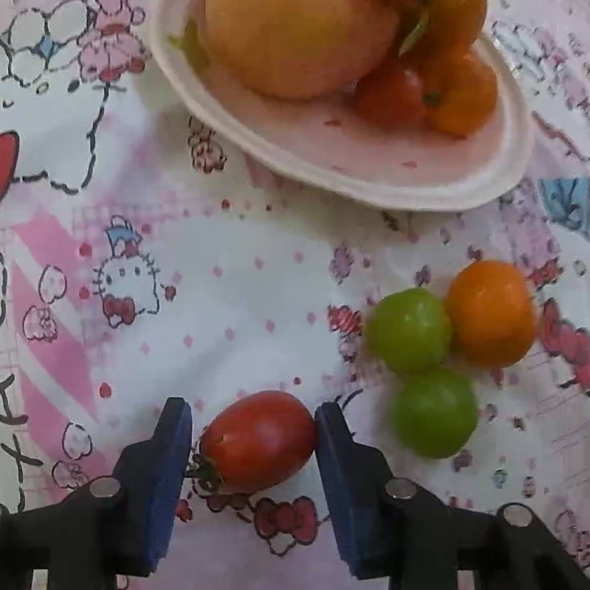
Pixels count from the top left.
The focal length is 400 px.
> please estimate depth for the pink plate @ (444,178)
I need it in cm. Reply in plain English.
The distance between the lens and the pink plate @ (444,178) is 15.7cm.
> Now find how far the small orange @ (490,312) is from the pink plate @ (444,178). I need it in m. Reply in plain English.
A straight line from the pink plate @ (444,178) to the small orange @ (490,312) would be 0.065m long.
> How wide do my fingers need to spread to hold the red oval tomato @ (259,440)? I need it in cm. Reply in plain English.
The span of the red oval tomato @ (259,440) from edge to edge is 3.4cm.
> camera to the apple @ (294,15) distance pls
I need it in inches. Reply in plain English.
Measured from the camera, the apple @ (294,15) is 4.3in away.
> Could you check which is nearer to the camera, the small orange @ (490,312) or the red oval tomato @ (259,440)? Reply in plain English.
In the depth comparison of the small orange @ (490,312) and the red oval tomato @ (259,440), the closer one is the red oval tomato.
